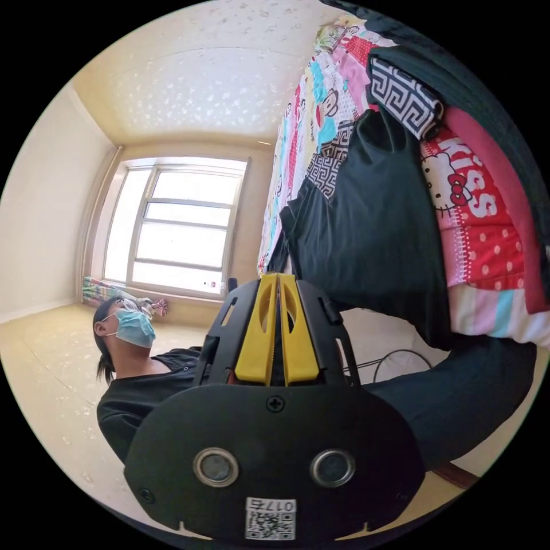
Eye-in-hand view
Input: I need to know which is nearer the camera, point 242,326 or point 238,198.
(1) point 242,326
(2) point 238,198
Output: 1
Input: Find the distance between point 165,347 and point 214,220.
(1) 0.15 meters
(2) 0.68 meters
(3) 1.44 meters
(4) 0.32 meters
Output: 3
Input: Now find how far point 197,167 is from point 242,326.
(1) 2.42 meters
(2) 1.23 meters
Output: 1
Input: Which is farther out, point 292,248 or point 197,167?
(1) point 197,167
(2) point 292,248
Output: 1
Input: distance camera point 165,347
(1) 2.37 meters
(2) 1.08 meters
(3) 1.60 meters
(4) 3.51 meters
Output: 2
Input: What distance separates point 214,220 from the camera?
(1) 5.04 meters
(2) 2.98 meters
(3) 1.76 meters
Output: 3
